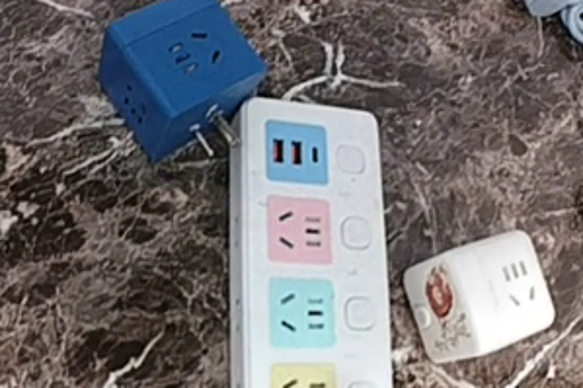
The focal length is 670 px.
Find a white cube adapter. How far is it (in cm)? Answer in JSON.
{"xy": [480, 297], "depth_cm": 32.8}
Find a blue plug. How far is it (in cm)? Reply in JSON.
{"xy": [180, 69], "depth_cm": 30.2}
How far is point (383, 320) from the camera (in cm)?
34.0
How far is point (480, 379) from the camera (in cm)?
38.6
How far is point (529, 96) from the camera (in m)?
0.446
